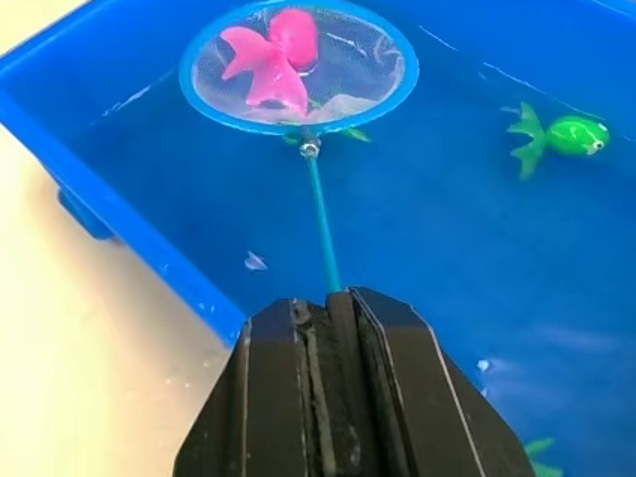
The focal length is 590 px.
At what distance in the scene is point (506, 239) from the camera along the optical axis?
23.0 centimetres

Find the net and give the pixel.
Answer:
(357, 72)

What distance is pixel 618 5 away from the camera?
0.703 feet

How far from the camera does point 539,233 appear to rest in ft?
0.754

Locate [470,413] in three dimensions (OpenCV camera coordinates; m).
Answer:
(0.016, 0.019, 0.063)

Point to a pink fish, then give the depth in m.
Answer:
(272, 59), 0.228 m

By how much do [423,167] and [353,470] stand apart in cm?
19.9

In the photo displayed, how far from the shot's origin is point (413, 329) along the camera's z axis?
73mm

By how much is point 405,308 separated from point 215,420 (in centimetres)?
3.0

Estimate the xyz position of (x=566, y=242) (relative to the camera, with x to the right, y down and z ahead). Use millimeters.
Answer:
(94, 2, 227)

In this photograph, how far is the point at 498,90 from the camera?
263 millimetres

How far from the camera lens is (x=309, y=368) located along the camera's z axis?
70mm

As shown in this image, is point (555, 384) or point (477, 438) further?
point (555, 384)

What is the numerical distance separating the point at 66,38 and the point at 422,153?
0.158 meters

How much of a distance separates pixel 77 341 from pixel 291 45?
15.0 centimetres

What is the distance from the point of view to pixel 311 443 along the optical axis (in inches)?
2.35

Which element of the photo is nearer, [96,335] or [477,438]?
[477,438]

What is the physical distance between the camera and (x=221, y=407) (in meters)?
0.064

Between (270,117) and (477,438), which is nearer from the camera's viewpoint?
(477,438)
